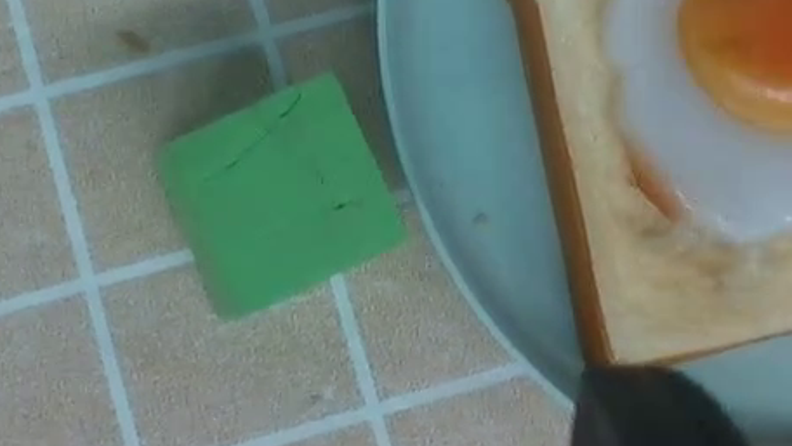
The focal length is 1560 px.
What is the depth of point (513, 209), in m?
0.319
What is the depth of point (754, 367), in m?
0.319
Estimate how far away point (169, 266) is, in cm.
31.4
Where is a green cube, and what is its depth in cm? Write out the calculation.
Pixel: (277, 191)
Opposite edges: (188, 239), (371, 154)
Apparent span = √((371 − 188)² + (239 − 154)²) = 202 px
Real span ≈ 3.7 cm
Depth = focal length × real span / apparent span = 1560 × 3.7 / 202 = 28.6 cm
